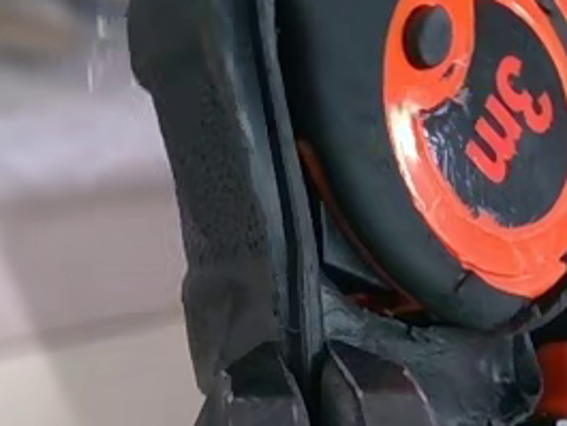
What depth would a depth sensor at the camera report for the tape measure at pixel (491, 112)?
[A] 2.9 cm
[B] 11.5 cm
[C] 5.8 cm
B
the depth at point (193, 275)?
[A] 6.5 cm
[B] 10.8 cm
B
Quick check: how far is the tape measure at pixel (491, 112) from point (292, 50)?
3.0 cm
